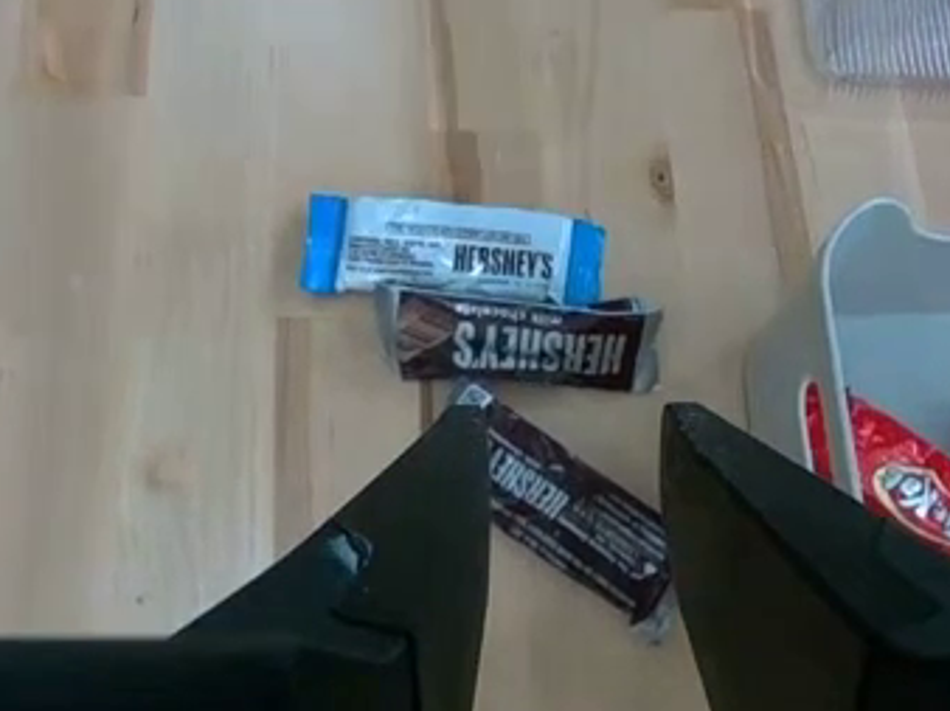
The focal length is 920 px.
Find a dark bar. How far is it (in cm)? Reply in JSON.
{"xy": [566, 512], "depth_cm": 26.2}
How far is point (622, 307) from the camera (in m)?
0.283
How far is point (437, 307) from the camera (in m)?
0.273
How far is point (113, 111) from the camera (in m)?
0.302
